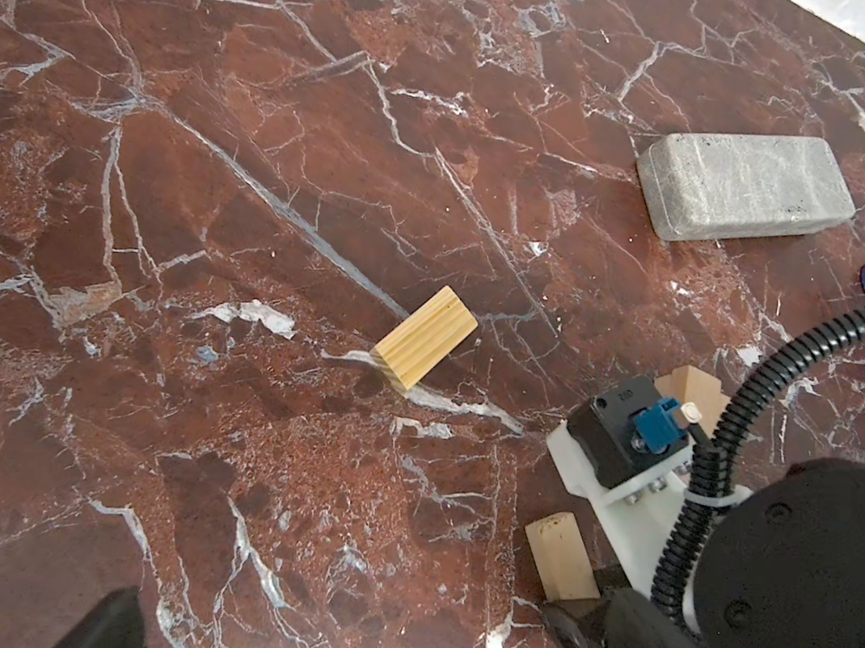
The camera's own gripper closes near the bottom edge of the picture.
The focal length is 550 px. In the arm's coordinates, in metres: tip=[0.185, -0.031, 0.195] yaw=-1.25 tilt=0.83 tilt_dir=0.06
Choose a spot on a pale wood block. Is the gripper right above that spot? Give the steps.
Pale wood block: pixel (441, 323)
Where the gripper would land: (271, 557)
Error right in the image ≈ 0.089 m
Error up in the image ≈ 0.116 m
Image right, in the arm's axes = (cos(yaw), sin(yaw)) = (cos(-1.25), sin(-1.25)) = (0.315, -0.949)
Image up, in the arm's axes = (-sin(yaw), cos(yaw)) = (0.949, 0.315)
Move = error right · image right + error up · image up = 0.089 · (0.315, -0.949) + 0.116 · (0.949, 0.315) = (0.138, -0.048) m
Target = tip + move = (0.185, -0.031) + (0.138, -0.048) = (0.323, -0.079) m
Distance to move = √(0.138² + (-0.048)²) = 0.146 m
Lined up (within 0.02 m)? 0.146 ≥ 0.02, so no
